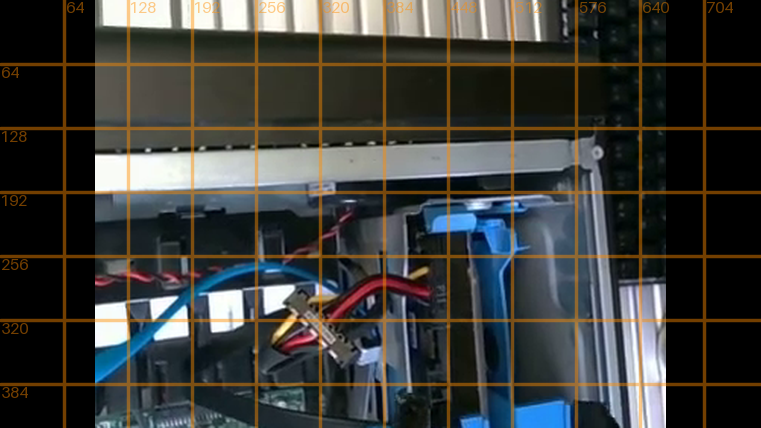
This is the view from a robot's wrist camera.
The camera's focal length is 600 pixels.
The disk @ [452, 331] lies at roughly twenty-one centimetres from the camera.
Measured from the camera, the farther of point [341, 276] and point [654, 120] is point [654, 120].
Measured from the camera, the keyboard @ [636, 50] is thirty-eight centimetres away.
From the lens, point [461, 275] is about twenty-one centimetres away.
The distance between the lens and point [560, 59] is twenty-one centimetres.
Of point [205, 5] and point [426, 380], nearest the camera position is point [426, 380].
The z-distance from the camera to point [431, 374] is twenty-one centimetres.
